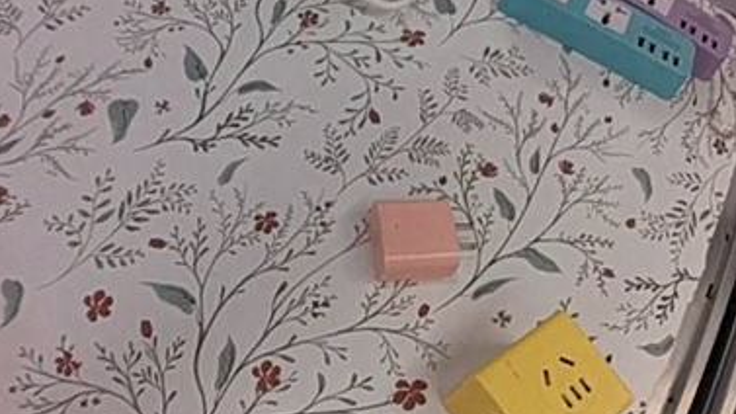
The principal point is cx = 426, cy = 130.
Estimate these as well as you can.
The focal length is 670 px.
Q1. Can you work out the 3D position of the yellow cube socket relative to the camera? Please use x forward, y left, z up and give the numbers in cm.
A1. (28.1, -5.7, -11.9)

